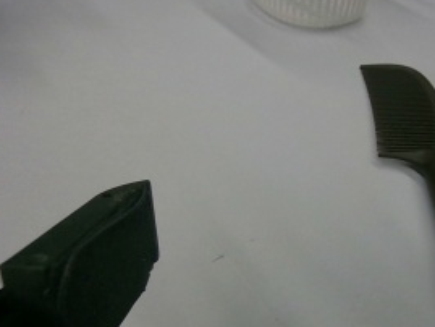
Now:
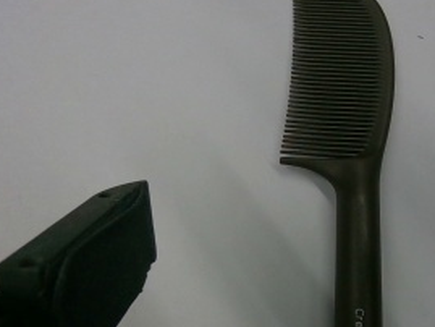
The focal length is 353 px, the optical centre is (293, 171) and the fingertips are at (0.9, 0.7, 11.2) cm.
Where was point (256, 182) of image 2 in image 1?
[361, 172]
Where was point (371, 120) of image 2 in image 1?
[433, 128]
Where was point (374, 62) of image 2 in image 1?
[427, 99]
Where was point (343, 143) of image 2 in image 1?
[418, 141]
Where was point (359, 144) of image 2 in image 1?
[430, 140]
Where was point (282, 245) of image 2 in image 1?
[385, 215]
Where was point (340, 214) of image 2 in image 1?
[429, 183]
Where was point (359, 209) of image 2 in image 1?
out of view
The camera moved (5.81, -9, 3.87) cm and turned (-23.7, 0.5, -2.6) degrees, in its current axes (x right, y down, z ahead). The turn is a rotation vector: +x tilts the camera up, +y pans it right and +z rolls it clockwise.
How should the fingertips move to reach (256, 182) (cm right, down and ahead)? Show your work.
In image 1: (361, 172)
Lens distortion: small
With the camera's turn undone = (361, 172) rotated by (23.7, -0.5, 2.6) degrees = (367, 21)
Disparity in y = 21 - 182 = -161 px
Pixels from centre = 21 - 171 = -150 px
Depth = (focal length * move down - pixels from centre * move ahead) / disparity = (353 * (-9) - (-150) * 3.87) / (-161) = (-3177 - (-580.5)) / (-161) = -2596.5 / (-161) = 16.1 cm
Right of the camera = (x - centre x) * depth / focal length = (256 - 293) * 16.1 / 353 = -1.7 cm
Down from the camera = (y - centre y) * depth / focal length = (182 - 171) * 16.1 / 353 = 0.5 cm
From the fingertips = (right, down, depth) - fingertips = (-1.7, 0.5, 16.1) - (0.9, 0.7, 11.2) = (-2.6, -0.2, 4.9) cm
Between the fingers? no
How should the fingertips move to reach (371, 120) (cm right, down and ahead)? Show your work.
In image 1: (433, 128)
Lens distortion: small
With the camera's turn undone = (433, 128) rotated by (23.7, -0.5, 2.6) degrees = (456, -30)
Disparity in y = -30 - 120 = -150 px
Pixels from centre = -30 - 171 = -201 px
Depth = (focal length * move down - pixels from centre * move ahead) / disparity = (353 * (-9) - (-201) * 3.87) / (-150) = (-3177 - (-777.87)) / (-150) = -2399.13 / (-150) = 16.0 cm
Right of the camera = (x - centre x) * depth / focal length = (371 - 293) * 16.0 / 353 = 3.5 cm
Down from the camera = (y - centre y) * depth / focal length = (120 - 171) * 16.0 / 353 = -2.3 cm
From the fingertips = (right, down, depth) - fingertips = (3.5, -2.3, 16.0) - (0.9, 0.7, 11.2) = (2.6, -3.0, 4.8) cm
Between the fingers? no
